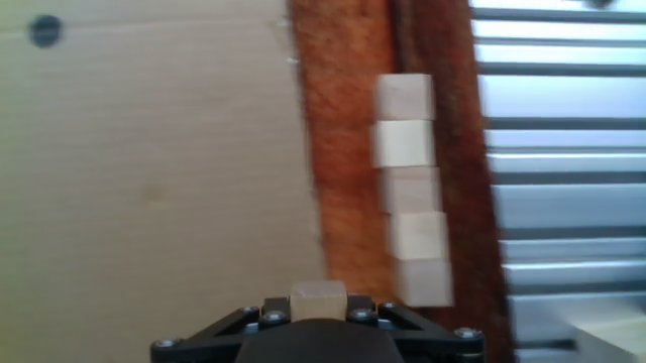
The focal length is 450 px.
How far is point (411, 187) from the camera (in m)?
0.293
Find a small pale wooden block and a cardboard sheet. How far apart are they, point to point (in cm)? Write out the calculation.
Small pale wooden block: pixel (425, 281), depth ~ 29.1 cm
Cardboard sheet: pixel (157, 206), depth ~ 29.8 cm
Offset in the image plane ~ 17.9 cm
Depth offset = 29.8 - 29.1 = 0.7 cm
Distance = sqrt(offset in the image plane**2 + depth offset**2) = sqrt(17.9**2 + 0.7**2) = 17.9 cm
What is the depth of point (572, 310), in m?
0.333
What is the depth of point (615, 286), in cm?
33.7
